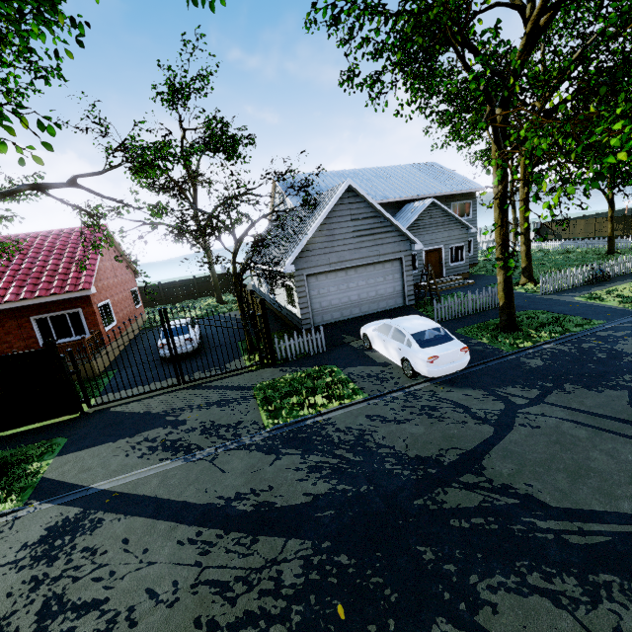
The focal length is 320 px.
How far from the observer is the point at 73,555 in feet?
17.9

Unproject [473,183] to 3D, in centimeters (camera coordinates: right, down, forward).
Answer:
(1269, -1070, 2547)

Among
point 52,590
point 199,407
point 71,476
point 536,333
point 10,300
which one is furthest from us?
point 10,300

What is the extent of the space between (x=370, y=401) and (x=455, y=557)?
4.62 metres

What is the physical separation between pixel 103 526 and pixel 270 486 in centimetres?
317

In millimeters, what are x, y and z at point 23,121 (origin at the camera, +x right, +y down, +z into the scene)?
(-3353, -2222, 3619)

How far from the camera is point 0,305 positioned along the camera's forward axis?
13305mm

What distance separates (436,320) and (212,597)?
12.8 meters

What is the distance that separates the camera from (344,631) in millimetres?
3846

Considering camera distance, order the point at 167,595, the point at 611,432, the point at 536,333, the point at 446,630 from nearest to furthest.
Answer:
the point at 446,630
the point at 167,595
the point at 611,432
the point at 536,333

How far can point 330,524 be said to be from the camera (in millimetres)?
5285

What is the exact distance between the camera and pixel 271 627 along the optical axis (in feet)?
13.1

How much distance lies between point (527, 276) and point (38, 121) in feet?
69.9

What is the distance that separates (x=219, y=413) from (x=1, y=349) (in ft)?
40.1

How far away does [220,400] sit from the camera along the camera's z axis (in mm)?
10117

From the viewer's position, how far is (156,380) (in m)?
12.4

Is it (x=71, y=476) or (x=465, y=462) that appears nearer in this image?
(x=465, y=462)

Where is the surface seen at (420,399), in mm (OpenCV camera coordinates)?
(2856, 2288, 8664)

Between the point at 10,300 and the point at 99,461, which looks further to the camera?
the point at 10,300

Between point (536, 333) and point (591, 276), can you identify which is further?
point (591, 276)

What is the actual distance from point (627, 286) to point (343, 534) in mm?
19034

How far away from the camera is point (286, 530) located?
5301 mm

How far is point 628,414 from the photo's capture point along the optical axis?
22.5 ft
